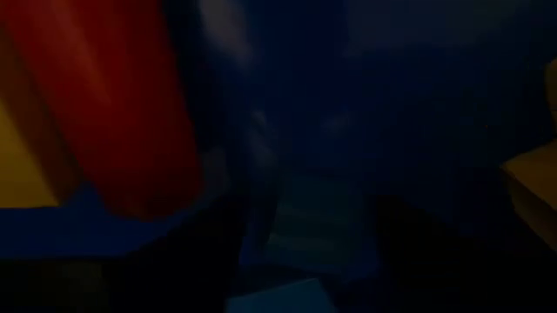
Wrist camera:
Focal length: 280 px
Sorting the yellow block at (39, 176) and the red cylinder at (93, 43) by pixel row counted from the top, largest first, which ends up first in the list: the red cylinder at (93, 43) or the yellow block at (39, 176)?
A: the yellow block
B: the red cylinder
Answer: A
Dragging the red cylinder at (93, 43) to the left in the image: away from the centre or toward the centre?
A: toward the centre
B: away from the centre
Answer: B
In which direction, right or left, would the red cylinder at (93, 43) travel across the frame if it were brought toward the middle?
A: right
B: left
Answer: A
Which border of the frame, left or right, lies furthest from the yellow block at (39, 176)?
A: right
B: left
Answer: A
